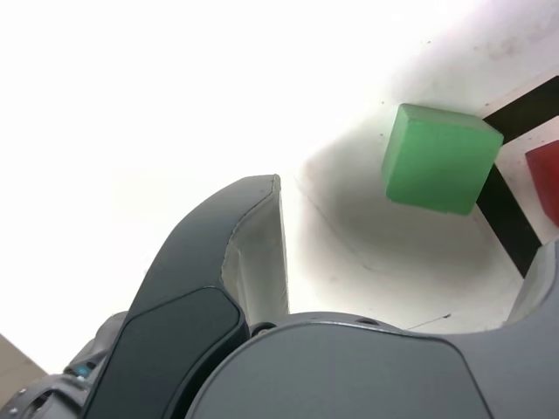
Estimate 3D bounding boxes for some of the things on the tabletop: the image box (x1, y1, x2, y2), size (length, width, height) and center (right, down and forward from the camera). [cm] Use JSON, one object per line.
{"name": "green cube", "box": [382, 104, 503, 215], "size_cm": [4.2, 4.0, 4.1], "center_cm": [7.5, -2.8, 17.0]}

